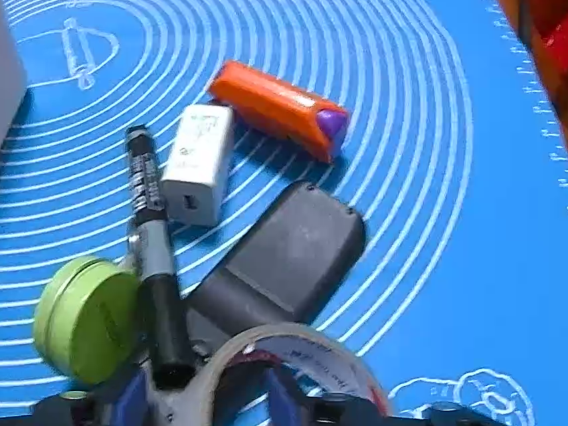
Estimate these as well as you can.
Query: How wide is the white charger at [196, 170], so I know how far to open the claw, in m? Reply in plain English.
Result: For the white charger at [196, 170], the width is 0.027 m.
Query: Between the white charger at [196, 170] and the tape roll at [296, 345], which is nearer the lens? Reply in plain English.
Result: Of the white charger at [196, 170] and the tape roll at [296, 345], the one nearer the lens is the tape roll.
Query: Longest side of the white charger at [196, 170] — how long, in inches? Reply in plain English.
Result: From one end to the other, the white charger at [196, 170] is roughly 2.3 in.
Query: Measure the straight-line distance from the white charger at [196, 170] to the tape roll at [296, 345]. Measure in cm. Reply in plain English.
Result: Going straight from the white charger at [196, 170] to the tape roll at [296, 345] covers 8.5 cm.
